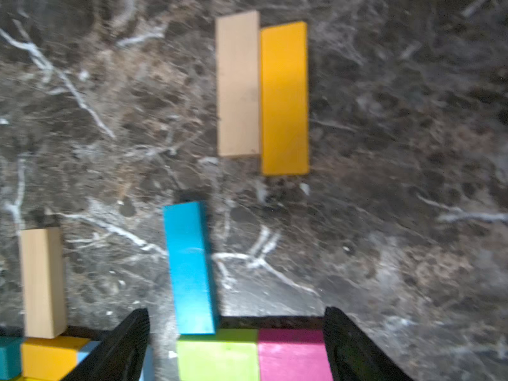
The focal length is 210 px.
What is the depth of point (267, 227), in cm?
15.9
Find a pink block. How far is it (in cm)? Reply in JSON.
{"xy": [291, 351], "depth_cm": 14.3}
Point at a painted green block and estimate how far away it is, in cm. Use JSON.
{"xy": [220, 356], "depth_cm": 15.3}
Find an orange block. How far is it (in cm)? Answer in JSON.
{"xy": [48, 355], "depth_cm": 18.5}
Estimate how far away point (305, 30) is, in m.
0.139
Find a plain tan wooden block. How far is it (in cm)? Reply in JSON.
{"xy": [42, 265], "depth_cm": 18.5}
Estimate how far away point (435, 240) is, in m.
0.137
